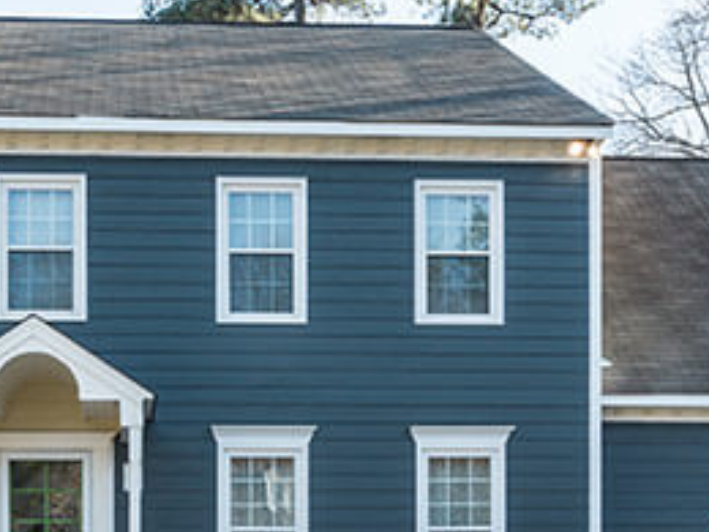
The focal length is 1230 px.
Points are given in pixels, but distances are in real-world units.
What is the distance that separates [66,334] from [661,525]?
6.30 metres

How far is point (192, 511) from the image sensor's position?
11.7 m

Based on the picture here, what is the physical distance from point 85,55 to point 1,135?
2.59 metres

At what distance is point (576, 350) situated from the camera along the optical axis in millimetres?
12557

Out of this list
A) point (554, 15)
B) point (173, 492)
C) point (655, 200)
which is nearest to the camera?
point (173, 492)

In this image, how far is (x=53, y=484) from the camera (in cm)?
1176

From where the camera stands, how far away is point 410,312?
40.4 feet

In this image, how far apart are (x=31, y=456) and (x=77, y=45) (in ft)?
17.1

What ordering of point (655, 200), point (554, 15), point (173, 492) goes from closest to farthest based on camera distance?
point (173, 492), point (655, 200), point (554, 15)

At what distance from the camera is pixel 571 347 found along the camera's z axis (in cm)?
1255

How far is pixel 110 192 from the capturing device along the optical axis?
11883mm

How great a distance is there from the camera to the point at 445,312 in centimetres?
1244

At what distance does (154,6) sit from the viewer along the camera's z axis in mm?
24613

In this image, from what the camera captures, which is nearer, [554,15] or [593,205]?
[593,205]

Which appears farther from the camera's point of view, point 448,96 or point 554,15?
point 554,15

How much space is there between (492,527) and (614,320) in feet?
9.56

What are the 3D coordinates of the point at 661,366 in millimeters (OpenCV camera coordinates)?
(3126, 1060, 13116)

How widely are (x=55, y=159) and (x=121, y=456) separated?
2959mm

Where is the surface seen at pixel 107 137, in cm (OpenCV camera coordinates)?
(-239, -124, 1184)

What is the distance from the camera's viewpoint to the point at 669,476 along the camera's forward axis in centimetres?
1286

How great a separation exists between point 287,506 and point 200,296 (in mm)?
2223

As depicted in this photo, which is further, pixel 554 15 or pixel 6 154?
pixel 554 15

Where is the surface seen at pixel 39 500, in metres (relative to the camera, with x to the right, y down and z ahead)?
(-3.09, 2.30, 11.72)
